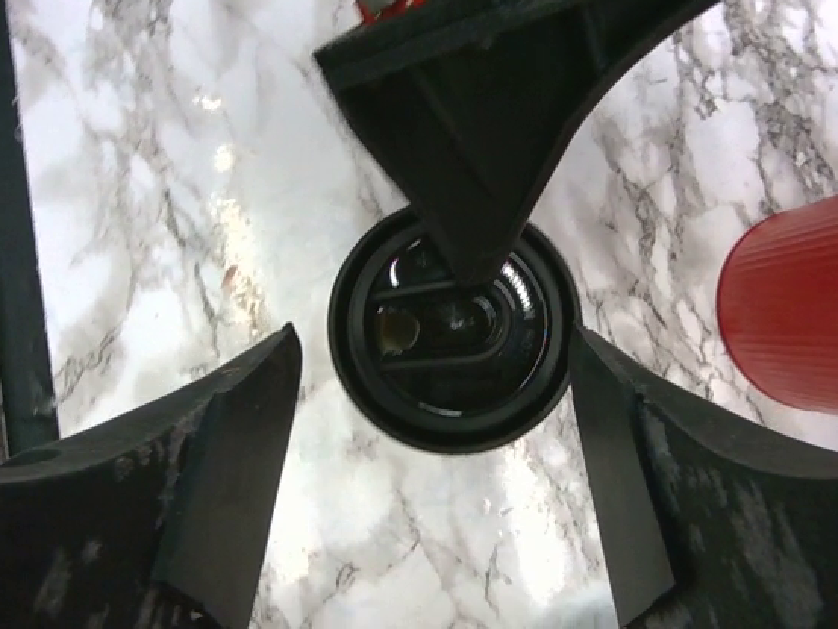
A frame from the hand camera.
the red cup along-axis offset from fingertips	6 centimeters
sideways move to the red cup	15 centimeters to the right
